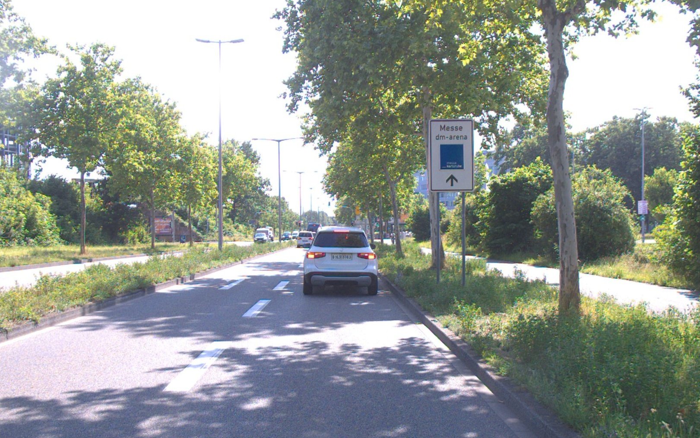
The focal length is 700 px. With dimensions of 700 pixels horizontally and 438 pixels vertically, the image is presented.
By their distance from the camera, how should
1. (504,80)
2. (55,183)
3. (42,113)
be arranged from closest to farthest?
(504,80) < (42,113) < (55,183)

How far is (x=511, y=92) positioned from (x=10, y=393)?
19803mm

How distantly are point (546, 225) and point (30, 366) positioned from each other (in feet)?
96.1

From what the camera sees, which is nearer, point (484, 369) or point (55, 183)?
point (484, 369)

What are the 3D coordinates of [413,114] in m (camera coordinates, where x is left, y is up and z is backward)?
(-2.49, 3.87, -27.24)

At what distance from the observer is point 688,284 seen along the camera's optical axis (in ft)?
62.1

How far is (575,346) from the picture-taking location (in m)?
6.37

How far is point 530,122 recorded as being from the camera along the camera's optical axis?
1052 inches

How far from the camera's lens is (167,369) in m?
7.63

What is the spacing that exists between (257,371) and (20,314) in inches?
192

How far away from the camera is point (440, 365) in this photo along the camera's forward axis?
7955 mm

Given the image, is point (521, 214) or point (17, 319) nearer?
point (17, 319)

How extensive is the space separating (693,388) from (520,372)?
4.94 ft

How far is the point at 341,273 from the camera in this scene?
1604 centimetres

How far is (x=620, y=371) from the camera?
5326mm

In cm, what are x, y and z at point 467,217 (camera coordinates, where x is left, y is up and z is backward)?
(-864, 12, -5110)

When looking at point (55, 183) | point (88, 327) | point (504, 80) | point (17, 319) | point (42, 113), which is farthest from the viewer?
point (55, 183)

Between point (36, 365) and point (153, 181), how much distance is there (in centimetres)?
4431

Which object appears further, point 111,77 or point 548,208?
point 111,77

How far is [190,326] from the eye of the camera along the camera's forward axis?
11257 mm

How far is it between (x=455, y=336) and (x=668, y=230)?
14.0m

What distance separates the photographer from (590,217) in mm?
29093

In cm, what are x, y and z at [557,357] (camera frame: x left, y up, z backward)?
(-199, -126, -669)
